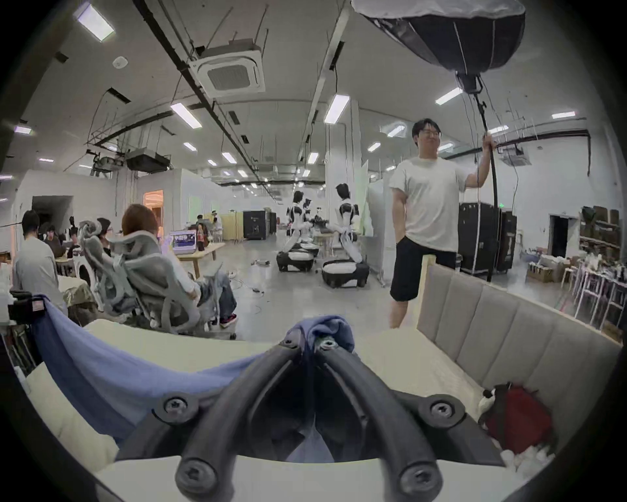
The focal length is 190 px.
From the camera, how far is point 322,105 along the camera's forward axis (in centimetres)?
450.8

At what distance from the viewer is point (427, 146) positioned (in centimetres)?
92.4

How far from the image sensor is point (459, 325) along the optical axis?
52.9 centimetres

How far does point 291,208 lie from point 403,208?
8.058 feet

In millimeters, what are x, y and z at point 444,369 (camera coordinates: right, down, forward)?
(500, 449, 498)

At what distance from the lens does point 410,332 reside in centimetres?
77.9

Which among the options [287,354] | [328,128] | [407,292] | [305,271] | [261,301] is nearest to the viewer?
[287,354]

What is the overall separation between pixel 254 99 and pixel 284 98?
3.078 ft

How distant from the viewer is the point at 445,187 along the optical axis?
0.92m

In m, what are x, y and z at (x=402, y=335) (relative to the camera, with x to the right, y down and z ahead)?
(0.424, 0.402, 0.766)

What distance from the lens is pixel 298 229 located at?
3364 mm

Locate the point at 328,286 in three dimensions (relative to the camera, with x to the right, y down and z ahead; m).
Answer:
(0.214, 0.524, 2.714)

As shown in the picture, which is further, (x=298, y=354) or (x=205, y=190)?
(x=205, y=190)

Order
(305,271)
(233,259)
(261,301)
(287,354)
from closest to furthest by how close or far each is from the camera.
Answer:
(287,354)
(261,301)
(305,271)
(233,259)

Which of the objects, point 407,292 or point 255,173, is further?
point 255,173

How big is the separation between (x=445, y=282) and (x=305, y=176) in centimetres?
691.9

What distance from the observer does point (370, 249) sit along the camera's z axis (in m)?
3.18

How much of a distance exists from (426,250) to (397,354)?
0.66m

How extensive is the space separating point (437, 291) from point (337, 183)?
4960mm

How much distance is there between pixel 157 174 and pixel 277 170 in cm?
465.5

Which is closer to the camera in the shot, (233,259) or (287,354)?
(287,354)

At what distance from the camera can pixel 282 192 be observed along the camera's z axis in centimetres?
689.8

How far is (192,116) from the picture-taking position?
8.863 feet
